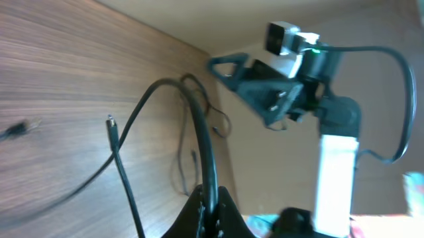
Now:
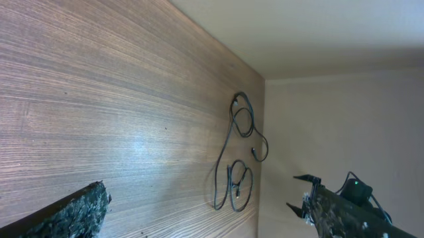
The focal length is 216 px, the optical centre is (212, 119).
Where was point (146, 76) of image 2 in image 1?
[67, 81]
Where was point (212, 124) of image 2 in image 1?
[163, 114]
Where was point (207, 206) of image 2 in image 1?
[179, 195]
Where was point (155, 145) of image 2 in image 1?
[101, 153]
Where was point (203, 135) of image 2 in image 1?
[156, 128]
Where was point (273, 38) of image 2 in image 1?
[203, 11]
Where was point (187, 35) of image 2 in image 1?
[108, 25]
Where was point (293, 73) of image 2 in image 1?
[236, 43]
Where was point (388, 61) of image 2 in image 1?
[318, 14]
